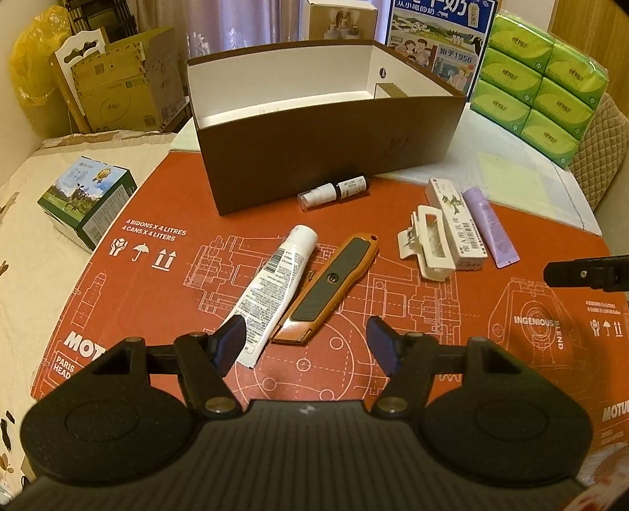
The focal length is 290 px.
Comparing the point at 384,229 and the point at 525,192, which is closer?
the point at 384,229

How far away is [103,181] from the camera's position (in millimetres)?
586

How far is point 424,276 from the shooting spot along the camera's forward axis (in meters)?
0.28

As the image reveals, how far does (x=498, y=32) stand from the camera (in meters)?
0.36

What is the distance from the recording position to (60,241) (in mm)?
630

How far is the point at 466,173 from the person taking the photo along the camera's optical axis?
395 millimetres

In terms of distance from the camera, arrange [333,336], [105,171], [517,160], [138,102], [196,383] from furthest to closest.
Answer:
[138,102]
[105,171]
[517,160]
[333,336]
[196,383]

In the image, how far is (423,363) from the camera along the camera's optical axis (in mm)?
80

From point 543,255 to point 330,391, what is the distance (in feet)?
1.11

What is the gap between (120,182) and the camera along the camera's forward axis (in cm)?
59.9

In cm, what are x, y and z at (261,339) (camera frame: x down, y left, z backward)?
(7.5, 3.9, -23.6)

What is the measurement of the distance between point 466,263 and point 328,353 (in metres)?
0.17

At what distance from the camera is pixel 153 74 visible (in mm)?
859

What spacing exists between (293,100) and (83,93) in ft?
3.46

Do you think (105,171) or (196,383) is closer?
(196,383)

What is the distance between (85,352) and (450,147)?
581mm

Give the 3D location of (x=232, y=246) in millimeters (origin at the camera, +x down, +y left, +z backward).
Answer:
(-3, 78, -303)

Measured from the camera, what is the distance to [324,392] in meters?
0.22

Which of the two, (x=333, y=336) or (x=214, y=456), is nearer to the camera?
(x=214, y=456)

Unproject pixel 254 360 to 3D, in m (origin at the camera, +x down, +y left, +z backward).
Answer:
(0.092, 0.044, -0.229)

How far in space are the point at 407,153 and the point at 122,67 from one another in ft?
3.53

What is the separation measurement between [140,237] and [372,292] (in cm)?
26.5

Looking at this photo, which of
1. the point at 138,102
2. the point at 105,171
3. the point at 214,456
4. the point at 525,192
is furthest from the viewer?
the point at 138,102
